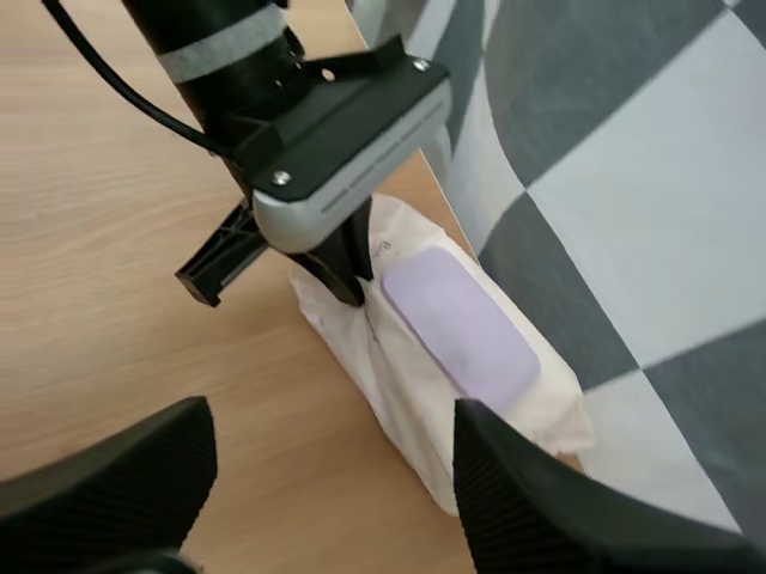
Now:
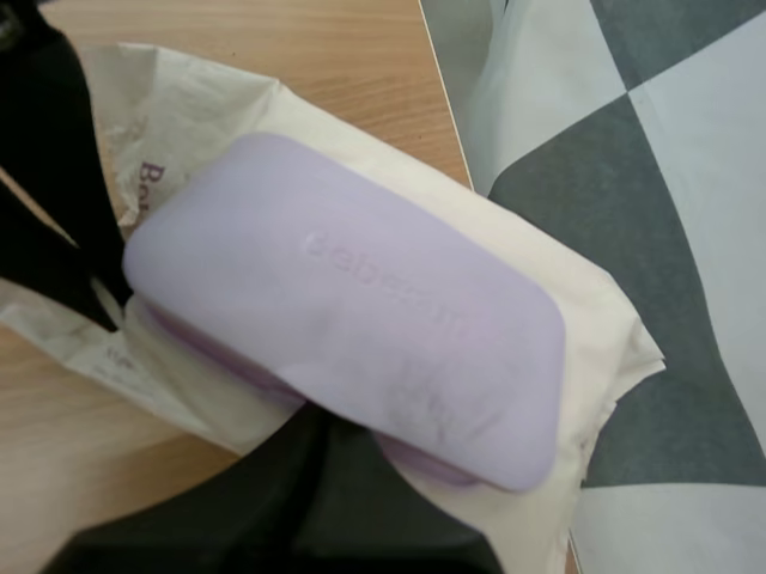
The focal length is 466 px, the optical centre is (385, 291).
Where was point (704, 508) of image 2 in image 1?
[620, 385]
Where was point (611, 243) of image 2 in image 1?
[547, 263]
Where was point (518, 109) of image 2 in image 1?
[488, 205]
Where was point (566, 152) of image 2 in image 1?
[516, 223]
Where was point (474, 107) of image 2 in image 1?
[463, 206]
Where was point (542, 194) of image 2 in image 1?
[509, 245]
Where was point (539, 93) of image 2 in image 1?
[497, 196]
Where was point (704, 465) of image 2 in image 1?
[614, 362]
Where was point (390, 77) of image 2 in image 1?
[416, 197]
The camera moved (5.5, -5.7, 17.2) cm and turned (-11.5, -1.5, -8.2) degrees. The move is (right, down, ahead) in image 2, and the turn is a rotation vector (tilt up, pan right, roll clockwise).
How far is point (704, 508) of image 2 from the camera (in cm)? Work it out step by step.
Same point in image 1: (620, 385)
Lens distortion: small
Corrected for the turn = (620, 385) rotated by (11.5, 1.5, 8.2) degrees = (620, 324)
Disparity in y = 324 - 508 = -184 px
Pixels from centre = 324 - 291 = 33 px
Depth = (focal length * move down - pixels from centre * move ahead) / disparity = (466 * (-5.7) - 33 * 17.2) / (-184) = (-2656.2 - 567.6) / (-184) = -3223.8 / (-184) = 17.5 cm
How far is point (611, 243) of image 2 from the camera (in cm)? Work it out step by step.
Same point in image 1: (547, 263)
Lens distortion: small
Corrected for the turn = (547, 263) rotated by (11.5, 1.5, 8.2) degrees = (575, 192)
Disparity in y = 192 - 243 = -51 px
Pixels from centre = 192 - 291 = -99 px
Depth = (focal length * move down - pixels from centre * move ahead) / disparity = (466 * (-5.7) - (-99) * 17.2) / (-51) = (-2656.2 - (-1702.8)) / (-51) = -953.4 / (-51) = 18.7 cm
